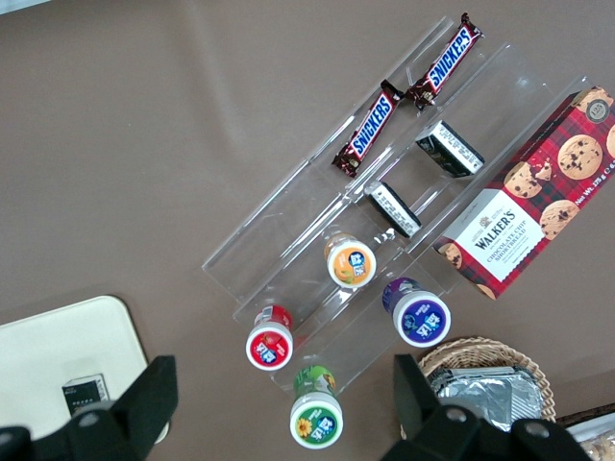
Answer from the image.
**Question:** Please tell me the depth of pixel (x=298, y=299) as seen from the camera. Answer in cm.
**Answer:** 57.5 cm

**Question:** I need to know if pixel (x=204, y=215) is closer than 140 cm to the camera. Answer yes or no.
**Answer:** yes

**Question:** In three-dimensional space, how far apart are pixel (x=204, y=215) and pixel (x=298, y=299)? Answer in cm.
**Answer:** 18.7 cm

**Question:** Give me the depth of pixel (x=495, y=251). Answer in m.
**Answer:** 0.395 m

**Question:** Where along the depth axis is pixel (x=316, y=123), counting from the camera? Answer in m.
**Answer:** 0.554 m

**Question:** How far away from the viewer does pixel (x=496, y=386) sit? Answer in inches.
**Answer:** 20.2 in

